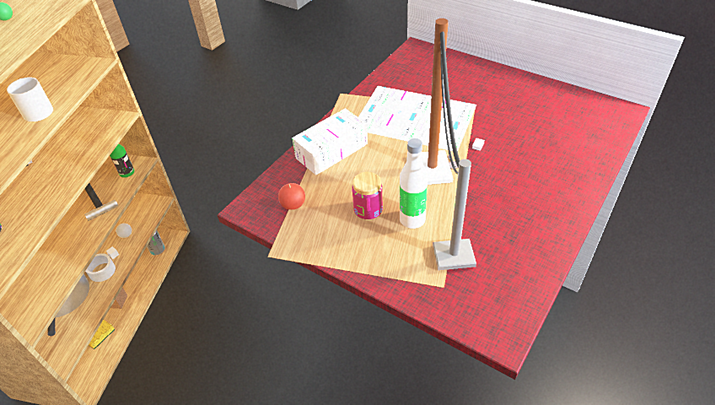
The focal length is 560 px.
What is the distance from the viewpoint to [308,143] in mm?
1399

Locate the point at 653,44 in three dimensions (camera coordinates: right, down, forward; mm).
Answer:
(755, -404, 1433)

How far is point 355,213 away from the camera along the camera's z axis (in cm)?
131.6

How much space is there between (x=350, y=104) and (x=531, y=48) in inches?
21.76

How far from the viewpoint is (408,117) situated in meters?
1.562

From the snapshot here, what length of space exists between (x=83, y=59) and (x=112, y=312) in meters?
0.976

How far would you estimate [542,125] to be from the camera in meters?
1.514

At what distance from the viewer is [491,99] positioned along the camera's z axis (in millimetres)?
1603

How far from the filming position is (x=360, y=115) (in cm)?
158.0

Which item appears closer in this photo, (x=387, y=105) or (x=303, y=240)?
(x=303, y=240)

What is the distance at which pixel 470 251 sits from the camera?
121.5 centimetres

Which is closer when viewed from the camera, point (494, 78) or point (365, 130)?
point (365, 130)

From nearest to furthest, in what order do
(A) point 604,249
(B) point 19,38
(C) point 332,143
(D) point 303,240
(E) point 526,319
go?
(E) point 526,319, (D) point 303,240, (C) point 332,143, (B) point 19,38, (A) point 604,249

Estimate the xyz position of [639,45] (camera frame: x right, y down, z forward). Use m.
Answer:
(0.731, -0.407, 1.454)

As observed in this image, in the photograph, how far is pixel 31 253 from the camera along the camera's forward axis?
62.20 inches

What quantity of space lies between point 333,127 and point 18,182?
42.39 inches

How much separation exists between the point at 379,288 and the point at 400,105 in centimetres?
62.9

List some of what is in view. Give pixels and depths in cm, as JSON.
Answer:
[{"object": "jar", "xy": [367, 195], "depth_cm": 125.1}, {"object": "box", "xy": [330, 141], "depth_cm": 140.2}, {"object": "bottle", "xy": [413, 187], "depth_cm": 119.0}]
